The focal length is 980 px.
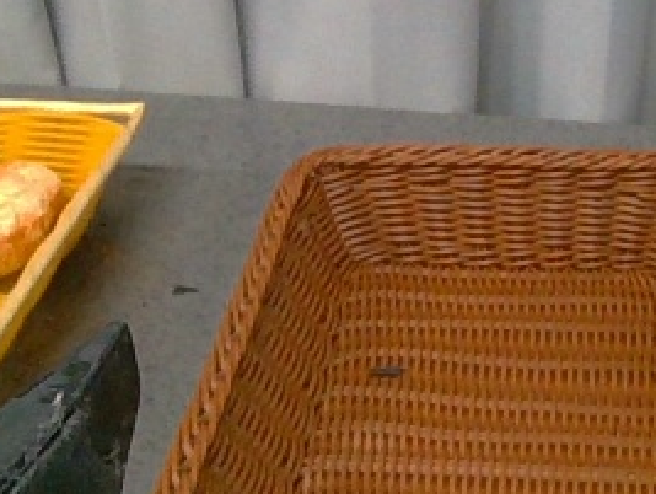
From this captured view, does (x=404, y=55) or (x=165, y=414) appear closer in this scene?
(x=165, y=414)

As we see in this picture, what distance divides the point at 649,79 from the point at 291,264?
0.348 metres

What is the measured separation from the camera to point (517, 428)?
17.39 inches

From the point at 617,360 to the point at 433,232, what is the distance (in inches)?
4.80

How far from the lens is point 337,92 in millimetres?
717

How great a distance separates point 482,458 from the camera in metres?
0.432

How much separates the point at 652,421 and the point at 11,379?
311 millimetres

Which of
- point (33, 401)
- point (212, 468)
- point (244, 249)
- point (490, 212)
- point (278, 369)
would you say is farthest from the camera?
point (244, 249)

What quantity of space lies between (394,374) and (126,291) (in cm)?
17.1

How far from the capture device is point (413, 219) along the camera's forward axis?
1.754ft

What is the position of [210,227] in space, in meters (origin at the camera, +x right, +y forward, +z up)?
(-0.069, 0.603, 0.013)

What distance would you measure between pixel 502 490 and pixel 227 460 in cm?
11.5

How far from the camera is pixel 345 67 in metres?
0.701

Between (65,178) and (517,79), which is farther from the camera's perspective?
(517,79)

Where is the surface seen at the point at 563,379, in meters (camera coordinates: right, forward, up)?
(0.112, 0.463, -0.062)

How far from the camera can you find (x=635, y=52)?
0.662 m

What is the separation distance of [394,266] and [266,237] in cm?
9.0

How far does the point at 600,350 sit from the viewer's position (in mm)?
476

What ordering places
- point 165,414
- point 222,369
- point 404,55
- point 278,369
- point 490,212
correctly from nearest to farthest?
point 222,369 < point 278,369 < point 165,414 < point 490,212 < point 404,55

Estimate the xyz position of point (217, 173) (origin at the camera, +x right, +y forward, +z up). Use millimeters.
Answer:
(-71, 654, 49)

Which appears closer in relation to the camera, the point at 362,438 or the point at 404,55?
the point at 362,438

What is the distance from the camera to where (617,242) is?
0.519 metres

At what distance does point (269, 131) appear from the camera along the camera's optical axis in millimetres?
691
